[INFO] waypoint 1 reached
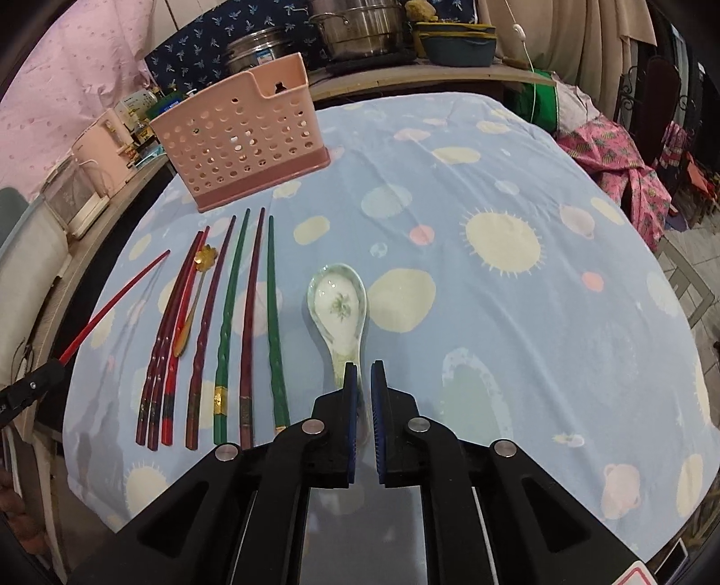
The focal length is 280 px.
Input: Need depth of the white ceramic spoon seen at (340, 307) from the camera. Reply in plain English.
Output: In camera coordinates, the white ceramic spoon seen at (340, 307) has a depth of 17 centimetres.
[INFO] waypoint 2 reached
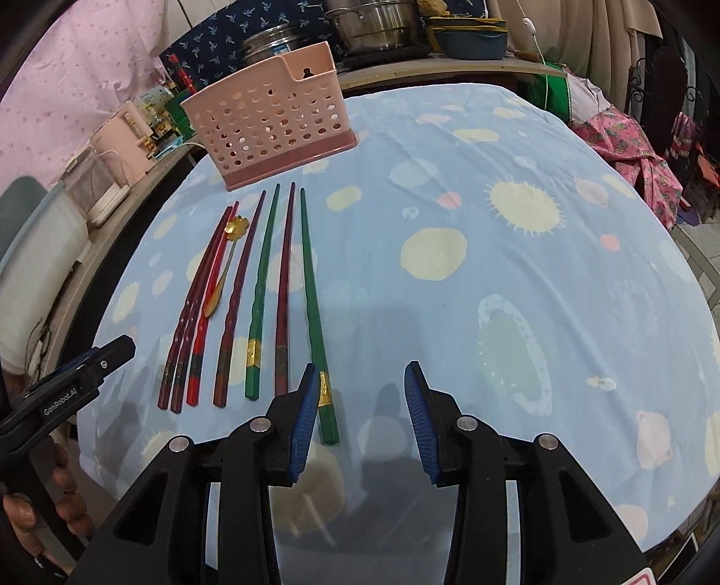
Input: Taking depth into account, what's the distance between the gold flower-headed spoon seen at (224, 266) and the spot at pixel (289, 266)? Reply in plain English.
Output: Measured point to point, the gold flower-headed spoon seen at (224, 266) and the spot at pixel (289, 266) are 8 centimetres apart.
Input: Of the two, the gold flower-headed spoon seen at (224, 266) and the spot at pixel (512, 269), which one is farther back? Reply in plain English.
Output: Of the two, the gold flower-headed spoon seen at (224, 266) and the spot at pixel (512, 269), the farther is the gold flower-headed spoon seen at (224, 266).
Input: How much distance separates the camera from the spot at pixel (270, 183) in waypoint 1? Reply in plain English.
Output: The spot at pixel (270, 183) in waypoint 1 lies at roughly 30 centimetres from the camera.
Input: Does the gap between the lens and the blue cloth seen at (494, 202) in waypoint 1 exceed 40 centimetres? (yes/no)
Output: no
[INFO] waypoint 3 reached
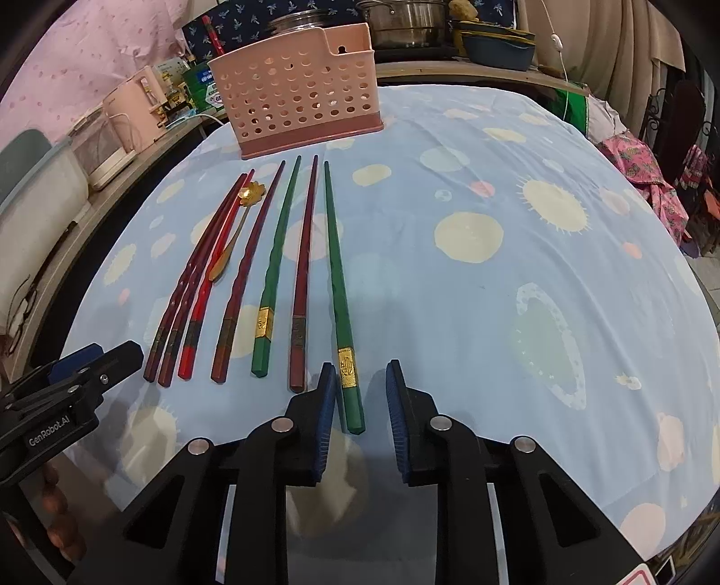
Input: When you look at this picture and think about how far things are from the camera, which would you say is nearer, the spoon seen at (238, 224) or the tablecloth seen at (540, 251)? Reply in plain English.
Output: Of the spoon seen at (238, 224) and the tablecloth seen at (540, 251), the shallower in depth is the tablecloth.
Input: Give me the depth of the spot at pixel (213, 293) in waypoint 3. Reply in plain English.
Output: The range from the camera to the spot at pixel (213, 293) in waypoint 3 is 17 centimetres.
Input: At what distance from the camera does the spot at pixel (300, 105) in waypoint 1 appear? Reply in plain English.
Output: The range from the camera to the spot at pixel (300, 105) in waypoint 1 is 24 centimetres.
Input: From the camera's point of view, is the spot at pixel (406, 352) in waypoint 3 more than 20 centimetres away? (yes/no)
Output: no
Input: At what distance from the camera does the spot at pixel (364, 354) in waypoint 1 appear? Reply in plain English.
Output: The spot at pixel (364, 354) in waypoint 1 appears at a camera distance of 16 centimetres.
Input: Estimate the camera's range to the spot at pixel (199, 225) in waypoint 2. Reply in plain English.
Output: The distance between the lens and the spot at pixel (199, 225) in waypoint 2 is 30 centimetres.
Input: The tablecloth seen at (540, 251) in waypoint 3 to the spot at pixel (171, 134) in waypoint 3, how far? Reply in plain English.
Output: A string stretched from the tablecloth seen at (540, 251) in waypoint 3 to the spot at pixel (171, 134) in waypoint 3 would measure 77 centimetres.
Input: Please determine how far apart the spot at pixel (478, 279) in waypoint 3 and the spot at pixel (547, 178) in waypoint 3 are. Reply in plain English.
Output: The distance separating the spot at pixel (478, 279) in waypoint 3 and the spot at pixel (547, 178) in waypoint 3 is roughly 15 centimetres.
